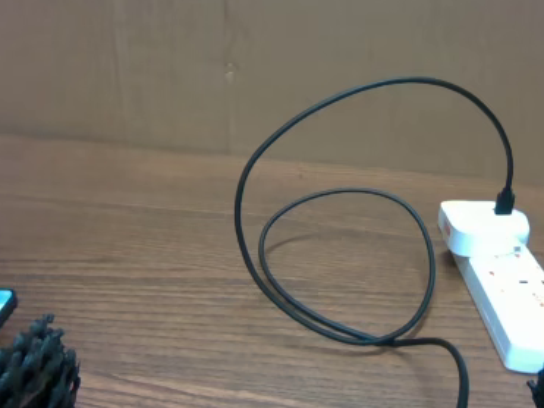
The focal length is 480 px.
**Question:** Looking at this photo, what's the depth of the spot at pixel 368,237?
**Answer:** 18.6 in.

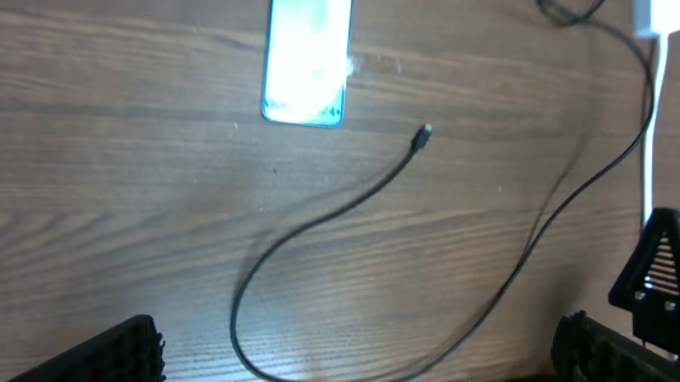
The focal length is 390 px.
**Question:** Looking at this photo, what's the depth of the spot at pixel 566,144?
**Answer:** 17.7 in.

